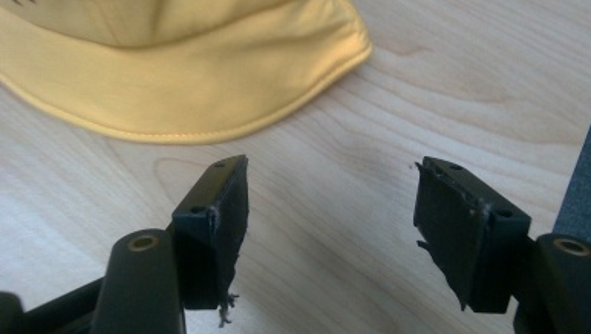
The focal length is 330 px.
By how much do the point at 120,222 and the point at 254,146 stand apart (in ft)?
0.220

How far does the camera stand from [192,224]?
0.071m

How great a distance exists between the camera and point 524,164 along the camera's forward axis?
6.31 inches

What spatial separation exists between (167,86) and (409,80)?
0.119 metres

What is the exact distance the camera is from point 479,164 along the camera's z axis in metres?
0.159

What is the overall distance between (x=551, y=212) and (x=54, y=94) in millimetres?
237

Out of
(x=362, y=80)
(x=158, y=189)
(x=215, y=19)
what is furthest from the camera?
(x=362, y=80)

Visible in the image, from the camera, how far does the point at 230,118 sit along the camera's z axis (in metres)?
0.152

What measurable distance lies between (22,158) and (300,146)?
0.415ft

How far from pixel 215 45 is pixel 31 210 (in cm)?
10.7

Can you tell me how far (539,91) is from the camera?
0.571 ft

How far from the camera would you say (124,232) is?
0.143m

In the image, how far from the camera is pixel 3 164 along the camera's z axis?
15.0cm

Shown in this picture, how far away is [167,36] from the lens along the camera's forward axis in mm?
130

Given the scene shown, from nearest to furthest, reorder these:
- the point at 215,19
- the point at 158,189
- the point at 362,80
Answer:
the point at 215,19, the point at 158,189, the point at 362,80

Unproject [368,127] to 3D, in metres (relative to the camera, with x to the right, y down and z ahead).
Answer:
(0.036, -0.019, 0.163)

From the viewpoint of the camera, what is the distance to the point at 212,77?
0.470 ft

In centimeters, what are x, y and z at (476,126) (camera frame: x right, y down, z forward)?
(9.1, -2.0, 16.6)

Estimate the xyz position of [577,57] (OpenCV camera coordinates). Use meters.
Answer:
(0.157, -0.061, 0.182)

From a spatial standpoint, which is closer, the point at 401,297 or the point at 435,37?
the point at 401,297

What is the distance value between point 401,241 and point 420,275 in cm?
1.6

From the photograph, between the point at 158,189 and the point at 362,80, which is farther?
the point at 362,80
